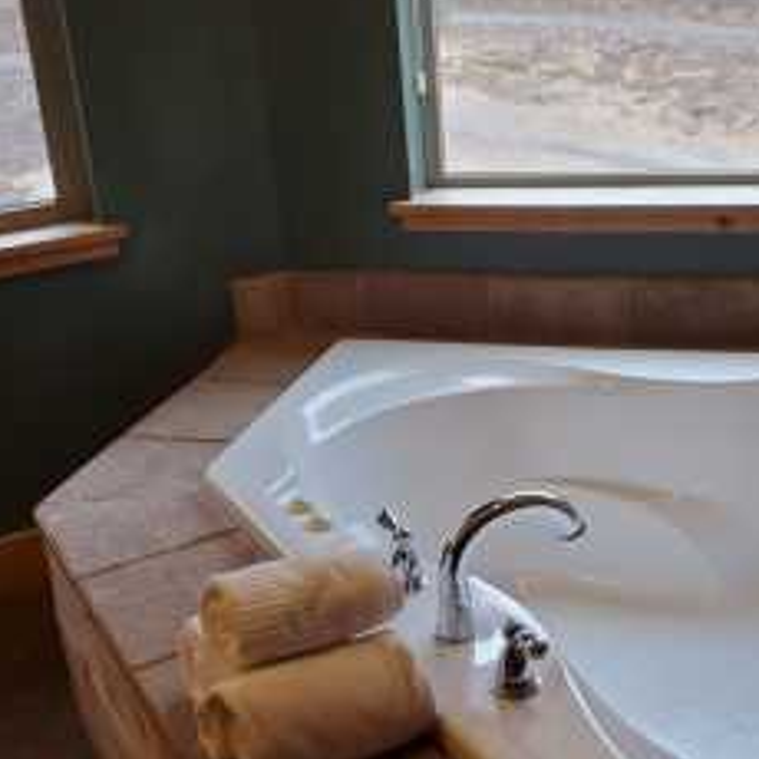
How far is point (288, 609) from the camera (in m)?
1.556
